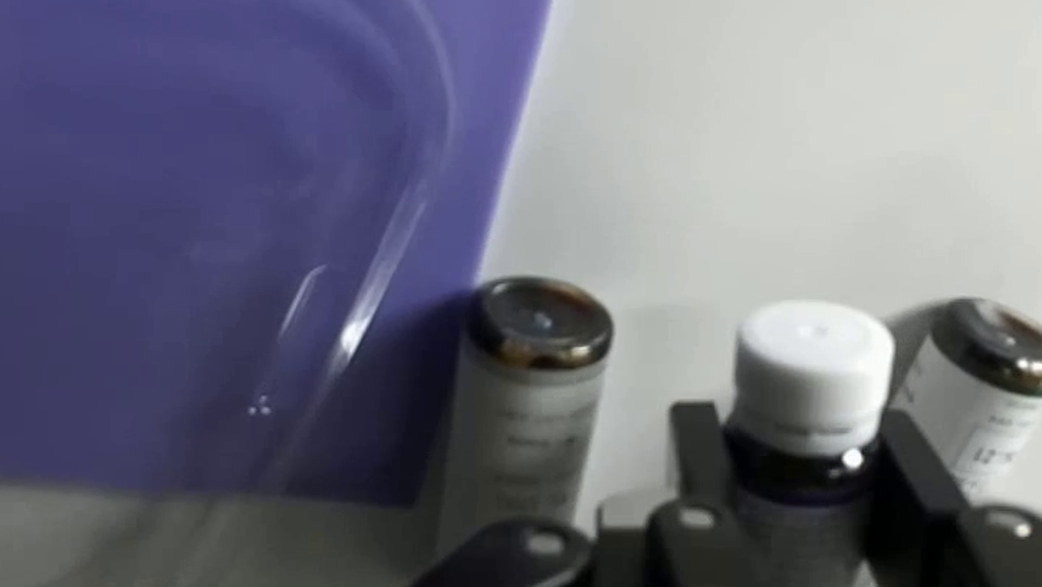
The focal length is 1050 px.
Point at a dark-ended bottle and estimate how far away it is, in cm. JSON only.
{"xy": [531, 412], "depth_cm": 16.7}
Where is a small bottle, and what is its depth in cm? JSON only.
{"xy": [814, 373], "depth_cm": 14.8}
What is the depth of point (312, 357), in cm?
17.7
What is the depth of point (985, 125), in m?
0.18
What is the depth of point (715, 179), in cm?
17.5
